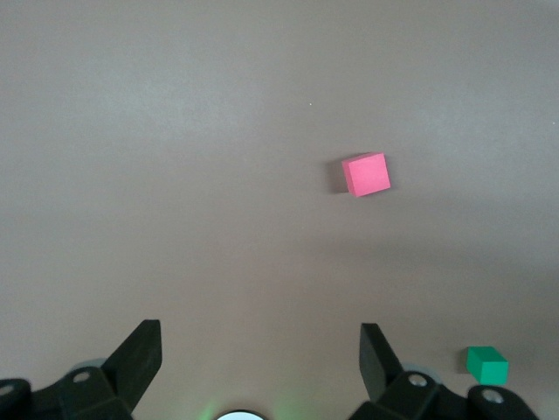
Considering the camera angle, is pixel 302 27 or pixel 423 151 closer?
pixel 302 27

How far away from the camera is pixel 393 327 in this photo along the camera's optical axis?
2.219 ft

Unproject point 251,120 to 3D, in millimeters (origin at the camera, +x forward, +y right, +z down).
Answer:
(597, -55, -164)

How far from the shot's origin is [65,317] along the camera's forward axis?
672 mm

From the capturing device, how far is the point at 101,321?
0.674 m

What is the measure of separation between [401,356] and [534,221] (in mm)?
366

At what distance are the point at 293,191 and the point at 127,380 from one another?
517 mm

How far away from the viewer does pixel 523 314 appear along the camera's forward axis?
671mm

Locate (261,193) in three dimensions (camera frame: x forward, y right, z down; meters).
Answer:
(0.623, -0.038, -0.037)

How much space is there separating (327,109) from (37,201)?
0.560 meters

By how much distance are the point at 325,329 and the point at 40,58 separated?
2.338 feet

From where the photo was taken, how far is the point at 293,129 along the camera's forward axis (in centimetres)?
59.9

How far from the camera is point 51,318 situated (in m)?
0.672

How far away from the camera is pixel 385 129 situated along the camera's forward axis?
0.600 meters

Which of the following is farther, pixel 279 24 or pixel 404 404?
pixel 279 24

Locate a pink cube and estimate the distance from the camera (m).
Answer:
(365, 174), 0.556 m

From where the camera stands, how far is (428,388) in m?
0.100

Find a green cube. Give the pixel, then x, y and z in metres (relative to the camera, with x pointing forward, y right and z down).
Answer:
(486, 363), at (0.634, 0.387, 0.283)

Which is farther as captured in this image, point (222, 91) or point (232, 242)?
point (232, 242)
